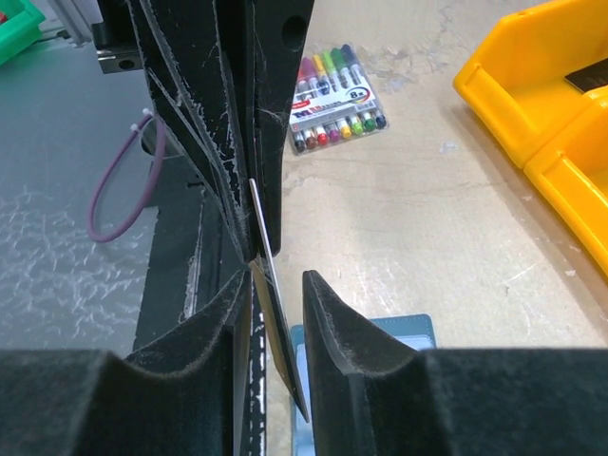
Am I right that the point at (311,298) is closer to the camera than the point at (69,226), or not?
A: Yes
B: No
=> A
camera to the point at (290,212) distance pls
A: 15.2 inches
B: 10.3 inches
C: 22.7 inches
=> A
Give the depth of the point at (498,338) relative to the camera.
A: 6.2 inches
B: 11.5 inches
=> B
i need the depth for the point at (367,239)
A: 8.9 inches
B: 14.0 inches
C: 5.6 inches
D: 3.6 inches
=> B
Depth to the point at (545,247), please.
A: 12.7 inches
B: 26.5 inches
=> A
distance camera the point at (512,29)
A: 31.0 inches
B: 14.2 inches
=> B
